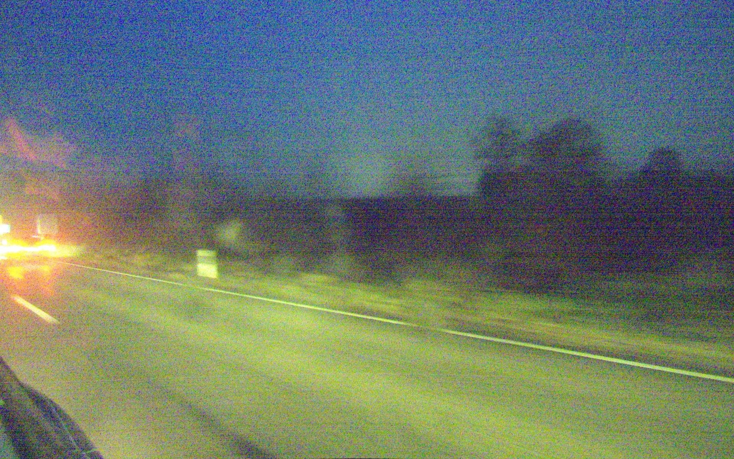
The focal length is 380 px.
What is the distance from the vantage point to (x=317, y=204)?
48.9 ft

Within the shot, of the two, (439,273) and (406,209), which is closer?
(439,273)

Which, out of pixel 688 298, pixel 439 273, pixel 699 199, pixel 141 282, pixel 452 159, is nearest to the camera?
pixel 688 298

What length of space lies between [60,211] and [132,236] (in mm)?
30741

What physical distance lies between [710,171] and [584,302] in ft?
10.0

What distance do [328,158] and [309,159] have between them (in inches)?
66.8

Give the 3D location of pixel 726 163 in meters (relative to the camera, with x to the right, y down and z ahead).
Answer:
(6.47, -1.12, 6.76)

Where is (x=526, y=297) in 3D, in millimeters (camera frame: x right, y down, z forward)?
(3351, 1365, 7714)

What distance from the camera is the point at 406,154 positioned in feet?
37.2

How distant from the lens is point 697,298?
6.37 meters

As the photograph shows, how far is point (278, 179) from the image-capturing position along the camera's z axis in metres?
15.4

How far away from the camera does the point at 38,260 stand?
1961 centimetres

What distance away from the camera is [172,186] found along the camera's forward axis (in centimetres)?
2295

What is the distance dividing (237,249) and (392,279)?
10136 mm

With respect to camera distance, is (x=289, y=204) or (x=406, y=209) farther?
(x=289, y=204)

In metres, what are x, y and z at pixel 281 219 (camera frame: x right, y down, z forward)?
(-3.23, -0.34, 15.48)

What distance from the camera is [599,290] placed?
7263 millimetres

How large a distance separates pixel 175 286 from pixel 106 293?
76.9 inches

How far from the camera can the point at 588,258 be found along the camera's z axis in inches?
334

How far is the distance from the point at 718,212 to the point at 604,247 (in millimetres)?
1997

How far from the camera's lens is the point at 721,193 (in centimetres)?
678

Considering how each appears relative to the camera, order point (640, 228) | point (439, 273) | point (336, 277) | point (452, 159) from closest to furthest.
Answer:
1. point (640, 228)
2. point (439, 273)
3. point (452, 159)
4. point (336, 277)

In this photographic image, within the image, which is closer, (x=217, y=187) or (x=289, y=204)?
(x=289, y=204)
